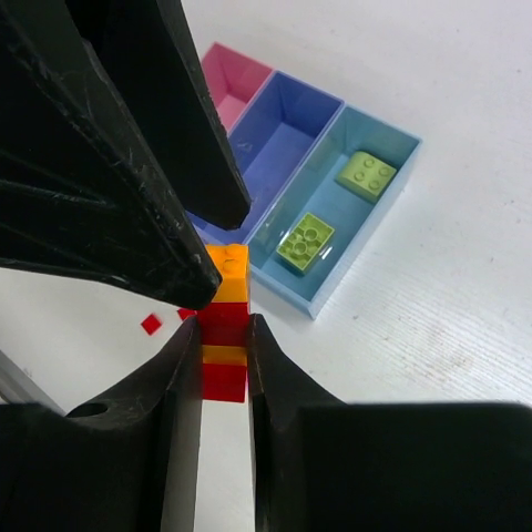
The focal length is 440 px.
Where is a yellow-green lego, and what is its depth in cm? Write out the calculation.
Position in the image: (365, 174)
Endpoints: (355, 192), (377, 159)
Size in pixels = sqrt((377 - 355)^2 + (192 - 159)^2) = 40 px
True size: about 3.6 cm
Distance from the camera = focal length * true size / size in pixels = 440 * 3.6 / 40 = 39.6 cm
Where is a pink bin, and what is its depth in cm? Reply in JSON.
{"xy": [236, 77], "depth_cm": 44.9}
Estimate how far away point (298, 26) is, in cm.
49.5
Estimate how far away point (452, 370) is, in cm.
36.9
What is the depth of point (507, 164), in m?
0.41
